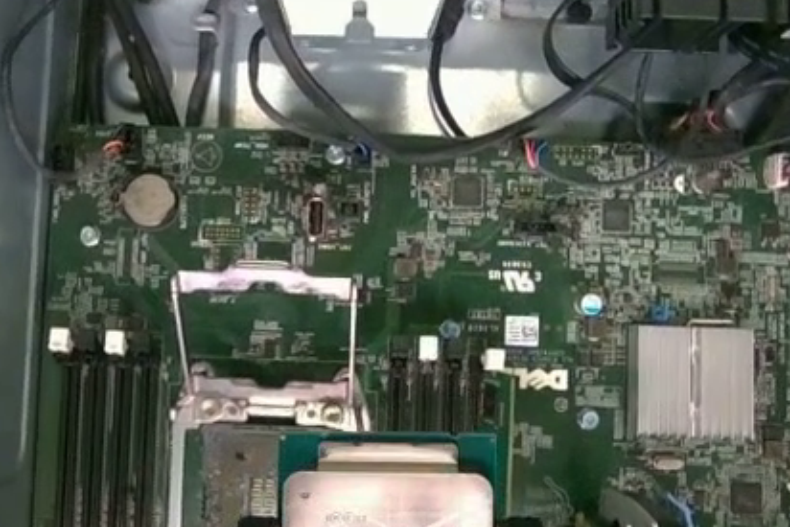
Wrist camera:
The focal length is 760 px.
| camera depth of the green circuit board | 29.4 centimeters |
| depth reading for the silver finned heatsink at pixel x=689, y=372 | 28.1 centimeters |
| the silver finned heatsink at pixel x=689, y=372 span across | 4.7 centimeters |
